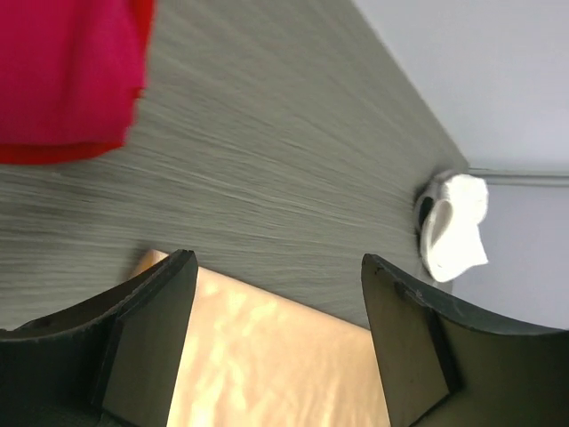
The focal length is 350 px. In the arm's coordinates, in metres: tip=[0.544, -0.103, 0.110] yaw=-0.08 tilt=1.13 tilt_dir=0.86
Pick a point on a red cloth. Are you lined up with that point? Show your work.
Red cloth: pixel (72, 57)
Spot straight below the gripper: (166, 242)
Gap right in the picture ~ -0.059 m
Gap up in the picture ~ 0.078 m
Picture right, in the arm's axes = (cos(yaw), sin(yaw)) = (cos(-0.08), sin(-0.08)) = (0.997, -0.080)
Picture up, in the arm's axes = (-sin(yaw), cos(yaw)) = (0.080, 0.997)
Move = gap right * picture right + gap up * picture up = -0.059 * (0.997, -0.080) + 0.078 * (0.080, 0.997) = (-0.053, 0.082) m
Target = tip + move = (0.544, -0.103) + (-0.053, 0.082) = (0.491, -0.021) m
Distance to move = sqrt((-0.053)**2 + 0.082**2) = 0.098 m
Lined up (within 0.02 m)? 0.098 >= 0.02, so no
